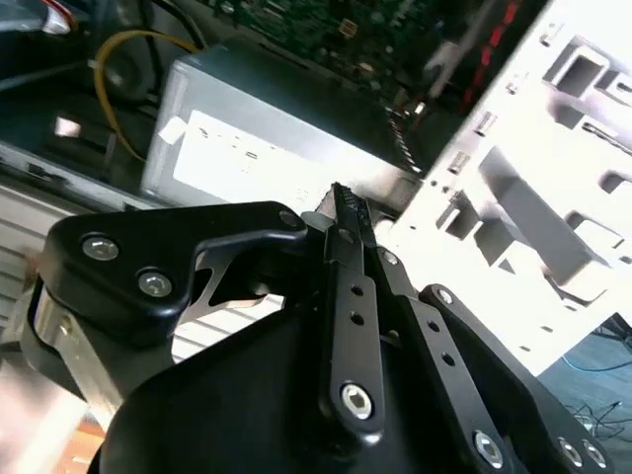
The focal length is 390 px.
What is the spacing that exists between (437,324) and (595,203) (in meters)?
0.381

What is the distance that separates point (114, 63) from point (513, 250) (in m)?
0.400

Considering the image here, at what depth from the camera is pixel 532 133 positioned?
1.145ft

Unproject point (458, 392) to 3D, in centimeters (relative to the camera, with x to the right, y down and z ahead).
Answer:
(2.8, 3.1, 7.6)

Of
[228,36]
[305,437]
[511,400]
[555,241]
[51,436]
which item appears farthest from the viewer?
[51,436]

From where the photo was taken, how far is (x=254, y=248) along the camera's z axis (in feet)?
0.349

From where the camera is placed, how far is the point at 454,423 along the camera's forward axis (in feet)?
0.225

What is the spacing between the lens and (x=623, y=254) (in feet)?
1.376

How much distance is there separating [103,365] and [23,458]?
0.480 metres

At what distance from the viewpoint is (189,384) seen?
0.206 feet

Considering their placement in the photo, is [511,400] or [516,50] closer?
[511,400]

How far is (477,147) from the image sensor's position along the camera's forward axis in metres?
0.190

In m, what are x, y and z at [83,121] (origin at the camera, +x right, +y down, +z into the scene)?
(-0.127, -0.061, 0.213)

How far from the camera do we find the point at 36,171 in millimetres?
212

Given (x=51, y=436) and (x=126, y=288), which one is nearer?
(x=126, y=288)

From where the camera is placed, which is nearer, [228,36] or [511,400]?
[511,400]

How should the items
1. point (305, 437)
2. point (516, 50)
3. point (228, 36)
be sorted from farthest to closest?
1. point (228, 36)
2. point (516, 50)
3. point (305, 437)

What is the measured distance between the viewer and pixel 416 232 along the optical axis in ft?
0.715

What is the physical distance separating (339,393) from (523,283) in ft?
1.473

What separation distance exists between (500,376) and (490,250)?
0.323 meters

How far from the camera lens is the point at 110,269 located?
2.90 inches

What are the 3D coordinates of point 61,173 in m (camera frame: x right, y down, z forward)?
(-0.139, -0.033, 0.212)

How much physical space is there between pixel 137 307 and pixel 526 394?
0.086 metres
